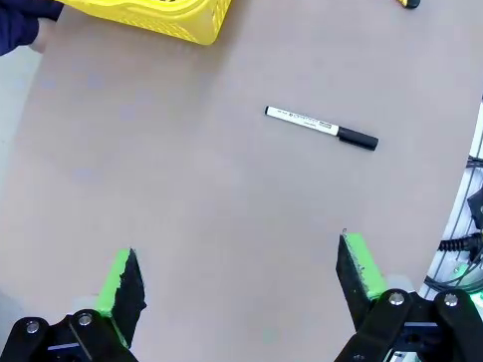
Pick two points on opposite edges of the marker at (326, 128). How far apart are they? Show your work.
True size ≈ 13.8 cm
Endpoints: (266, 108), (377, 145)
Size in the image = √((377 − 266)² + (145 − 108)²) = 117 px
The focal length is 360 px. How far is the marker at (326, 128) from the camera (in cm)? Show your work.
Distance = focal length × true size ÷ size in the image = 360 × 13.8 ÷ 117 = 42.5 cm
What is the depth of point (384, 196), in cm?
39.3
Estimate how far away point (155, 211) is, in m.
0.438
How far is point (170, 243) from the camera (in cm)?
43.2
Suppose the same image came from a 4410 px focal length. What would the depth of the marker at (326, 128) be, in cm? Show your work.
Distance = focal length × true size ÷ size in the image = 4410 × 13.8 ÷ 117 = 520.2 cm
